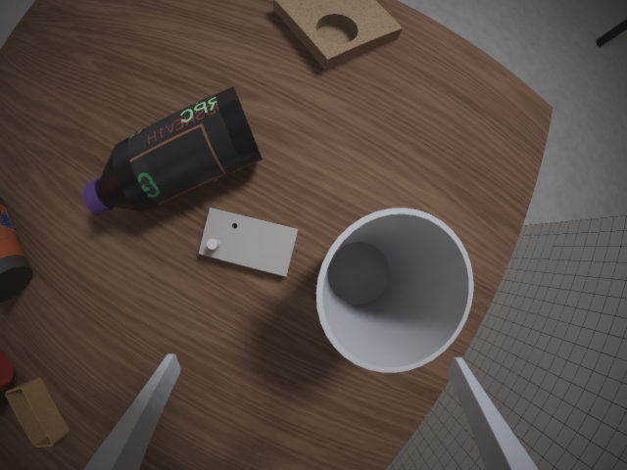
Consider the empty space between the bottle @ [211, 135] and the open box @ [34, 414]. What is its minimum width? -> 23.8 cm.
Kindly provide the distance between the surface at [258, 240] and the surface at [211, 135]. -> 9.0 cm.
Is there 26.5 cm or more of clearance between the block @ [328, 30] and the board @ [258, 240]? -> No.
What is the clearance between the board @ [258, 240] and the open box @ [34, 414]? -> 28.2 cm.
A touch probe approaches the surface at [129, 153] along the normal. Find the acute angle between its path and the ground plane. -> 81°.
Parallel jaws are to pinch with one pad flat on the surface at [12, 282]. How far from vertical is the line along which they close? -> 90°.
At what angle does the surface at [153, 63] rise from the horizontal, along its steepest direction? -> 0°.
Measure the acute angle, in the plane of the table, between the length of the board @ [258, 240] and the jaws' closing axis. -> 13°.
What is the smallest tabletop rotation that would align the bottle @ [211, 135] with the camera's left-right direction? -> 22°.
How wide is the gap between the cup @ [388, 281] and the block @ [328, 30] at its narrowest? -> 15.7 cm.
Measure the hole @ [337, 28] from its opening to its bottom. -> 1.6 cm.
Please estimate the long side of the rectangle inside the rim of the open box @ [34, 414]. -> 7.3 cm.
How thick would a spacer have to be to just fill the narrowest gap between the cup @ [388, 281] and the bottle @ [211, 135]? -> 8.5 cm.
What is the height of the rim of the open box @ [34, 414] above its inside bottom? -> 3.4 cm.
